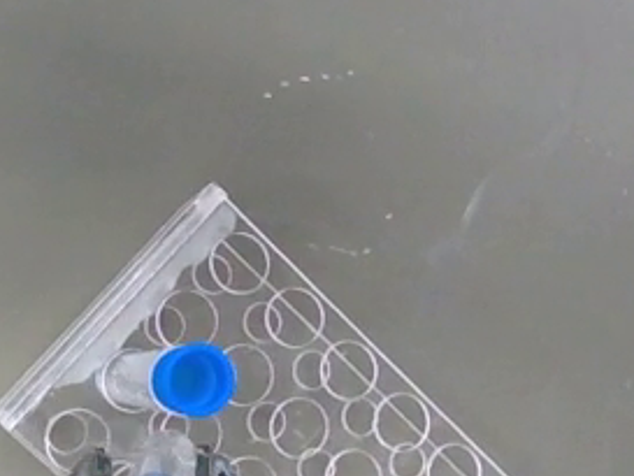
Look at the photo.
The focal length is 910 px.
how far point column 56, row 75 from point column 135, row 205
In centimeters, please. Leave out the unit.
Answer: 4.0
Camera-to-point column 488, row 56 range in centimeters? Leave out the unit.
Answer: 28.9
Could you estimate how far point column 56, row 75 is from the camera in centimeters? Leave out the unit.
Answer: 24.3
